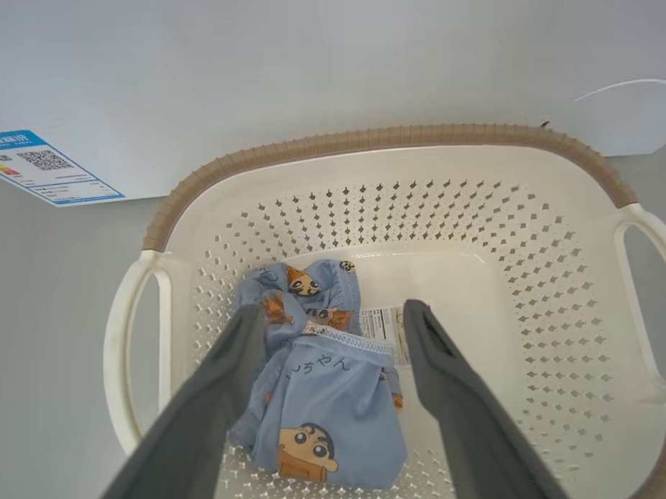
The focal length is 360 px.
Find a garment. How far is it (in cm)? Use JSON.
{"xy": [343, 394], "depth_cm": 22.8}
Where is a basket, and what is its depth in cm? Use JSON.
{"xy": [477, 215], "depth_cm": 28.7}
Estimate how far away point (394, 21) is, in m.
0.165
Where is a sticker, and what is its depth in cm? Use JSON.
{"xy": [16, 154], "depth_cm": 22.6}
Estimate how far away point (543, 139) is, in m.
0.211
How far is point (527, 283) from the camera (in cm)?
28.7
